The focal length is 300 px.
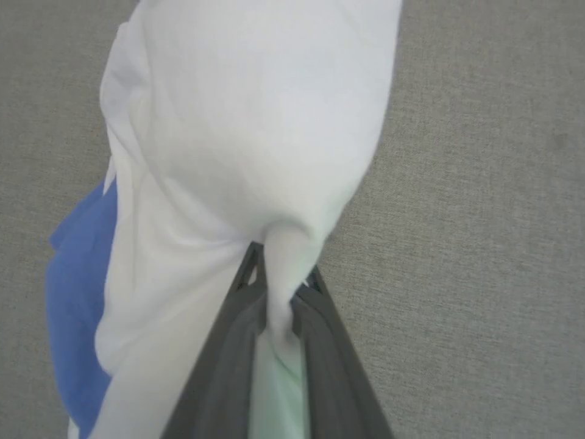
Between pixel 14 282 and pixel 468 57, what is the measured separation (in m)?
0.317

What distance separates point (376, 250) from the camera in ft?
0.551

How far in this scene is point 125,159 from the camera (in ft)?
0.454

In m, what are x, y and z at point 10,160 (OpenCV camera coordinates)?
(-0.188, -0.040, 0.181)

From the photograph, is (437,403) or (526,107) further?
(526,107)

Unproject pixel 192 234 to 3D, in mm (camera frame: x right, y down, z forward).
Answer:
(-35, 5, 103)

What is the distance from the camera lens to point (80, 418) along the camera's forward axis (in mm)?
120

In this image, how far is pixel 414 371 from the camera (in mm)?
160

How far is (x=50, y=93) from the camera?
0.189 meters

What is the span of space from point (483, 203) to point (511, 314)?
60 mm

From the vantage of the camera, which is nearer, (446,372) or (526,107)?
(446,372)

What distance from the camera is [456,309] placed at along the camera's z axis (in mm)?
164

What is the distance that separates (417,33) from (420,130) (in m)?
0.070

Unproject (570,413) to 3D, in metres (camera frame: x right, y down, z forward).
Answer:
(0.143, 0.100, 0.158)

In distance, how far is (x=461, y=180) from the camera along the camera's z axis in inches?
6.91

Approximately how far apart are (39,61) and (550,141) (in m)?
0.338

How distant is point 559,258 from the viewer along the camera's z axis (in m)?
0.170

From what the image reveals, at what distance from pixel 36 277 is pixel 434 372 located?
0.768 ft

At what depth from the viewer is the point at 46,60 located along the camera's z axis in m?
0.195

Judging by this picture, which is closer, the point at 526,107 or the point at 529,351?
the point at 529,351

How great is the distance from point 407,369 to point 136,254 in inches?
5.66
